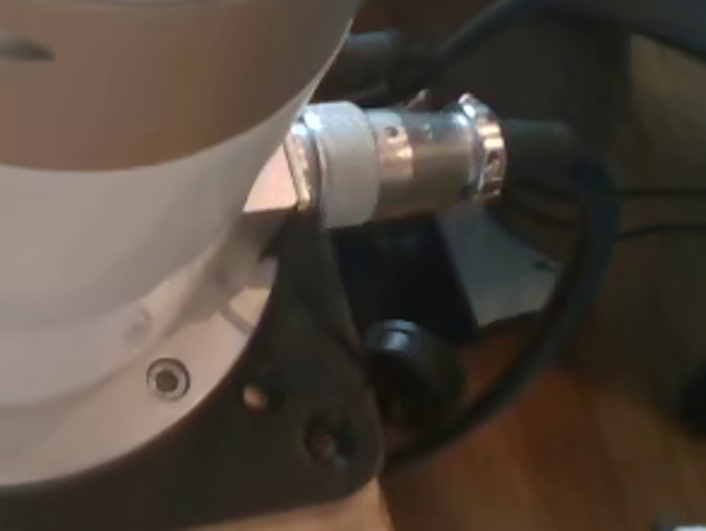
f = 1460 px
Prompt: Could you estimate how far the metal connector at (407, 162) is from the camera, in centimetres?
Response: About 29.2 centimetres from the camera.

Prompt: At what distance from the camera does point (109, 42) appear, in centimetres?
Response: It's roughly 14.3 centimetres from the lens.

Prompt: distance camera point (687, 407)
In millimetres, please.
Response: 1271 millimetres, roughly.

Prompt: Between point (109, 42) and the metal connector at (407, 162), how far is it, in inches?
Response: Approximately 6.0 inches.

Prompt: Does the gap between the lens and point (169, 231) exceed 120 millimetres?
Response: yes

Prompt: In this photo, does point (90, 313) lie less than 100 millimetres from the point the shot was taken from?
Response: no

